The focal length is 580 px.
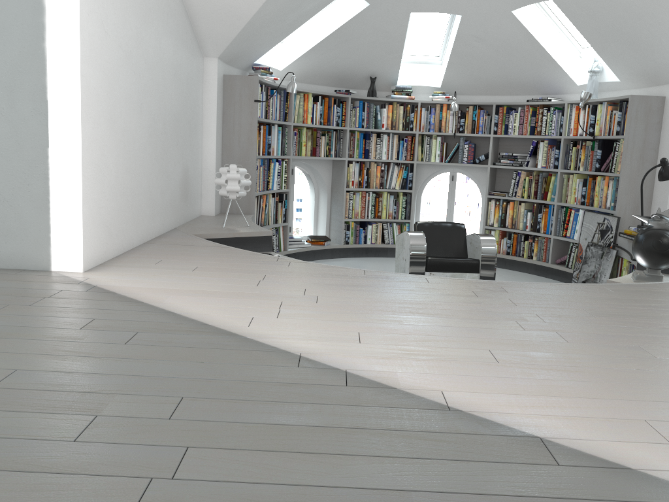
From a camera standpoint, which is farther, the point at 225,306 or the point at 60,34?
the point at 60,34

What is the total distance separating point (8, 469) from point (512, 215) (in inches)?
263

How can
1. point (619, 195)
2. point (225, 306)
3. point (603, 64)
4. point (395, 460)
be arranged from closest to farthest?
1. point (395, 460)
2. point (225, 306)
3. point (619, 195)
4. point (603, 64)

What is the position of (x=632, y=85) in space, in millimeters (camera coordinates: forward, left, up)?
(6106, -3138, 1556)

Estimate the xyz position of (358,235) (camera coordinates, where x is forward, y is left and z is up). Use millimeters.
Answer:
(7544, -319, -26)

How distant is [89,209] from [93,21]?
967 mm

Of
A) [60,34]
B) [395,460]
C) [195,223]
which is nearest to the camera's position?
[395,460]

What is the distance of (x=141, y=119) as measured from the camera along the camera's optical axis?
3.77 m

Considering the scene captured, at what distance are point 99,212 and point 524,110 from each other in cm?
543

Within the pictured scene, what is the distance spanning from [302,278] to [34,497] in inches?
80.4

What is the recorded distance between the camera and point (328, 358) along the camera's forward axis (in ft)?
6.39

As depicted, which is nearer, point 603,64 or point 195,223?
point 195,223

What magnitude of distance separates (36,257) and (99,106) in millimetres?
860

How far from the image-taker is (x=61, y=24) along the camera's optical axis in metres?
2.82

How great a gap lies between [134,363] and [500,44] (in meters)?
6.03

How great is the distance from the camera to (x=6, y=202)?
2.95 metres

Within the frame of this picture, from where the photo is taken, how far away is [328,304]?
263 cm

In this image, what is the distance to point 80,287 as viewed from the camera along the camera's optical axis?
8.88 feet

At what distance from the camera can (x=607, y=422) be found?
1.57 m

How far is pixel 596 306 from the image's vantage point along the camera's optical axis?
283cm

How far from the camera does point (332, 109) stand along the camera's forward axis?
7.12 meters

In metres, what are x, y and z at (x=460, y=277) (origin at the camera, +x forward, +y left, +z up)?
(5.34, -1.17, -0.40)

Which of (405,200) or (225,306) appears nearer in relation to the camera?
(225,306)
